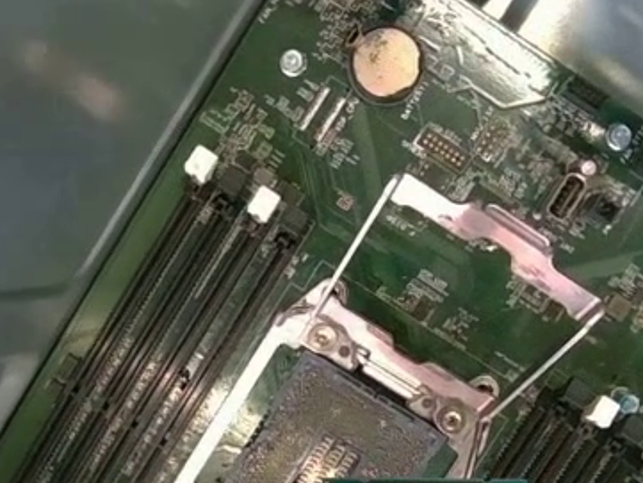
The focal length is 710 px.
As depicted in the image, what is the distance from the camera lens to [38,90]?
0.460 feet

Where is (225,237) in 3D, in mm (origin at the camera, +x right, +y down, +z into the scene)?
(-28, -1, 216)

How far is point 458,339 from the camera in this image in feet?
0.704

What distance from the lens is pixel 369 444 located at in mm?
211

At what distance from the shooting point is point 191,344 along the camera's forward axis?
21.6 centimetres

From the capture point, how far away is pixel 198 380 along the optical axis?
0.707ft

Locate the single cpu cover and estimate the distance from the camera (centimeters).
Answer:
[497,234], 21.4 centimeters

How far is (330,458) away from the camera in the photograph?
0.212 m

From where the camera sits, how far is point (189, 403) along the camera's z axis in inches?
8.57

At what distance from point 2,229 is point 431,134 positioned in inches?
4.75

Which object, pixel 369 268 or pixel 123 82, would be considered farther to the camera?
pixel 369 268

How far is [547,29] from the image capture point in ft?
0.750

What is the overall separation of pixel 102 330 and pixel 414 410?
0.320 ft

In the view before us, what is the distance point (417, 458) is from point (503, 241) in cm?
7.2

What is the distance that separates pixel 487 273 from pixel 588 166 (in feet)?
0.141

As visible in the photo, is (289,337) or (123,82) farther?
(289,337)

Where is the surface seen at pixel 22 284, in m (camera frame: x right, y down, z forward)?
(-0.074, 0.011, 0.181)

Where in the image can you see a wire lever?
(349,248)

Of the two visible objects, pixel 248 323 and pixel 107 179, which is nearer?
pixel 107 179
